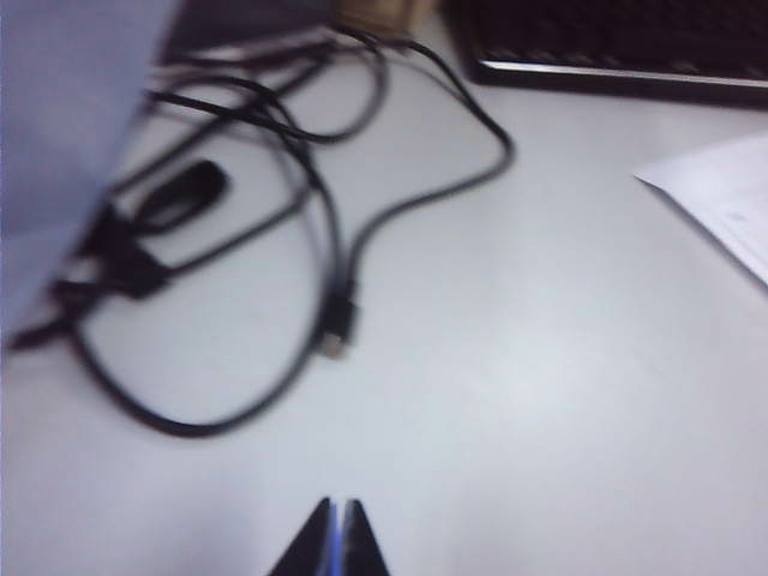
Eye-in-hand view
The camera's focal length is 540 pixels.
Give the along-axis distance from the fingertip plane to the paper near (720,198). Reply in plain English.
0.214 m or so.

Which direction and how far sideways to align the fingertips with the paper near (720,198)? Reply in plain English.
Something like 0.180 m right.

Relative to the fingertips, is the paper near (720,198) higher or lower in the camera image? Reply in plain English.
The paper near (720,198) is higher in the camera image.

